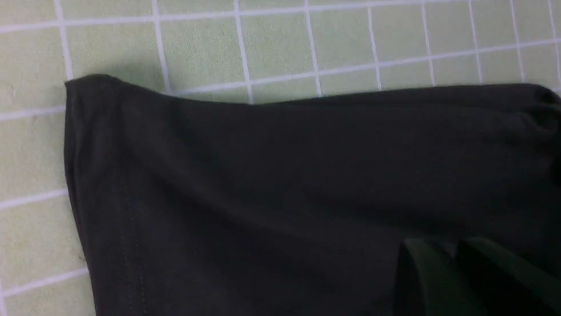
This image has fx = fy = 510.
From this vantage point, how far off is the surface at (87,152)? Report lengths in inches. Leave out the unit. -> 9.4
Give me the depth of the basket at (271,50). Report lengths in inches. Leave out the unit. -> Not in the image
What depth does the camera see the surface at (90,0) at? Report lengths in inches. Leave out the unit. -> 9.6
Can you see the cloth? -> Yep
